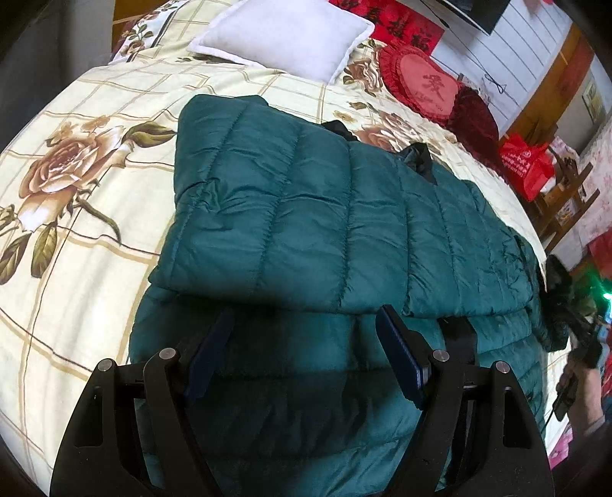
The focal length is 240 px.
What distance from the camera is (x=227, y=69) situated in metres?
0.365

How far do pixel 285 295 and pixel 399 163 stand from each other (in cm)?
17.1

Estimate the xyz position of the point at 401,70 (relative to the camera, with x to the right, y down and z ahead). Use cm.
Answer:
(38.1, -69.2, 65.3)

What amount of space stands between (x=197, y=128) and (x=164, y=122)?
0.138 meters

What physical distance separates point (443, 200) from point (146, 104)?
16.00 inches

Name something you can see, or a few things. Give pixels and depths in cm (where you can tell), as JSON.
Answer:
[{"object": "red heart cushion", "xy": [425, 84], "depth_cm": 66.4}, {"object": "red bag", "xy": [524, 161]}, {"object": "floral bedspread", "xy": [77, 179]}, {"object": "white pillow", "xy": [283, 34]}, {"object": "dark teal quilted puffer jacket", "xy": [325, 213], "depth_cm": 14.5}, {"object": "dark red cushion", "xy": [474, 111], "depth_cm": 73.4}]

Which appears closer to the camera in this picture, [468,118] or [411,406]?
[411,406]

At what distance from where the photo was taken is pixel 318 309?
0.127 m

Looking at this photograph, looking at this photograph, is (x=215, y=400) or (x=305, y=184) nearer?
(x=215, y=400)

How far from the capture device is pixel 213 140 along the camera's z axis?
14.2cm

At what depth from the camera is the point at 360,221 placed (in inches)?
5.91

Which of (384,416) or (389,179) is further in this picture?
(389,179)

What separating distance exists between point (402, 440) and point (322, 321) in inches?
3.83

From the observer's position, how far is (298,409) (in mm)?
100

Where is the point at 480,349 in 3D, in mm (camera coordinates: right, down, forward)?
(165, 92, 157)

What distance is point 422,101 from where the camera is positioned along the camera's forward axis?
69.9 cm

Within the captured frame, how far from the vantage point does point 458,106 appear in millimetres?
708

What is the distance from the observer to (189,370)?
0.065 metres
